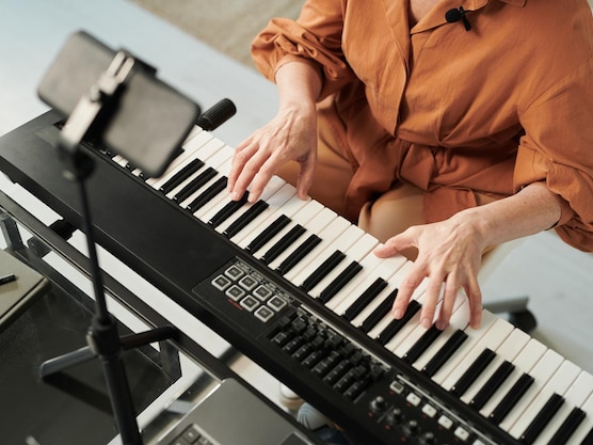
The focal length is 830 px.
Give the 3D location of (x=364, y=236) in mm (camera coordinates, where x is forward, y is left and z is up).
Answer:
(1528, -124, -25)

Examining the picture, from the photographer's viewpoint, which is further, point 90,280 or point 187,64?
point 187,64

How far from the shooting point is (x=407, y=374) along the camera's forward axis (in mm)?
1327

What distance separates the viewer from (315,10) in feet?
5.80

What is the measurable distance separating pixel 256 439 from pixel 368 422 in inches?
7.5

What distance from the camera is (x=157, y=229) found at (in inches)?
58.6

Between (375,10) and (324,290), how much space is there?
59cm

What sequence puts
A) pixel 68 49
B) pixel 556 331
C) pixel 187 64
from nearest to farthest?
1. pixel 68 49
2. pixel 556 331
3. pixel 187 64

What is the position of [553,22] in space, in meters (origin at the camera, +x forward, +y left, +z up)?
(1.48, -0.46, 0.35)

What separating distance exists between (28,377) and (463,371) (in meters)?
0.76

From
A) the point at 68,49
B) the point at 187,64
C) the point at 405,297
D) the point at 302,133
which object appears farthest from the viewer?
the point at 187,64

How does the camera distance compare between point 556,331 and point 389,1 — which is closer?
point 389,1

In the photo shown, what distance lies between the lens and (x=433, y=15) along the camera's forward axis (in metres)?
1.55

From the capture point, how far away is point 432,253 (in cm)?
143

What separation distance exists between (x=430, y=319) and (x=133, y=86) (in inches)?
26.7

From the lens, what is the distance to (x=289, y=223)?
60.3 inches

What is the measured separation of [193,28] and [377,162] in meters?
1.66

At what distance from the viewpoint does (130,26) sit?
3221 mm

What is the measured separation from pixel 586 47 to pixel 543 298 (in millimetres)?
1144

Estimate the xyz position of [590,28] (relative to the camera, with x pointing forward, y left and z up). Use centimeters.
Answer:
(152, -53, 35)

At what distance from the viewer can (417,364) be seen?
4.40 feet

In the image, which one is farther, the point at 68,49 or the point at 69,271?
the point at 69,271

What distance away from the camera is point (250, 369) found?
1.44 meters
